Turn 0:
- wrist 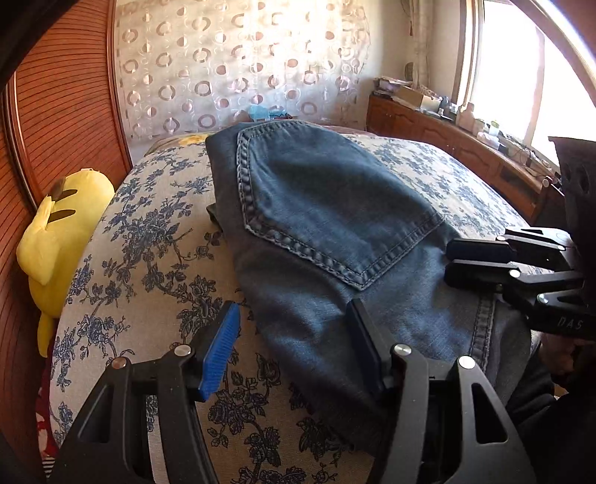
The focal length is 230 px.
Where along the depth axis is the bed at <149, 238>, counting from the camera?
Around 179 millimeters.
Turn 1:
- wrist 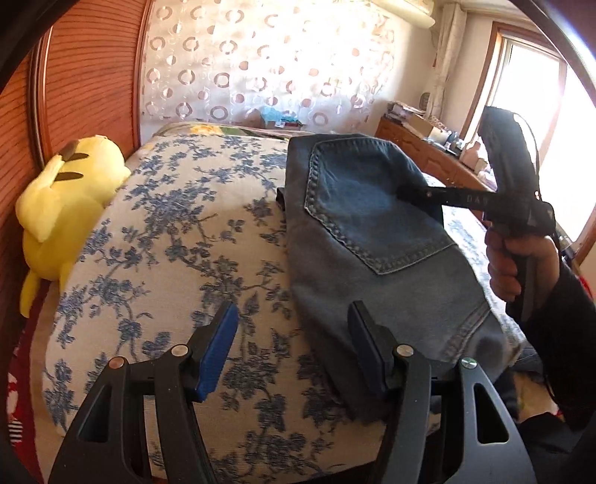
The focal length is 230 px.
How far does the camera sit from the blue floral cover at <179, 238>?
Around 177 millimeters.
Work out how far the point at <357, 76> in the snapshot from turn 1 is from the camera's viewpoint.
Around 1563 millimeters.
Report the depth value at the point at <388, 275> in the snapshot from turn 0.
Around 113 millimeters.
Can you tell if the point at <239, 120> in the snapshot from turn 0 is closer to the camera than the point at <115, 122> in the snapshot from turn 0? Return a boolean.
False
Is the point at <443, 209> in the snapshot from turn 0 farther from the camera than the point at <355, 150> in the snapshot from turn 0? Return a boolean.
True
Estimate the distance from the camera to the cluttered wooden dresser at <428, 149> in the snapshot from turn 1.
Around 1443 millimeters.
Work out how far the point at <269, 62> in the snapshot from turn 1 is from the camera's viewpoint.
Around 1409 millimeters.
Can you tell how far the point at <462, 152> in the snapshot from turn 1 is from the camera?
Around 1338 millimeters.
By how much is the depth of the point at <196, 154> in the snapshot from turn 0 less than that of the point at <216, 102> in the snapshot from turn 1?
1245 millimeters.
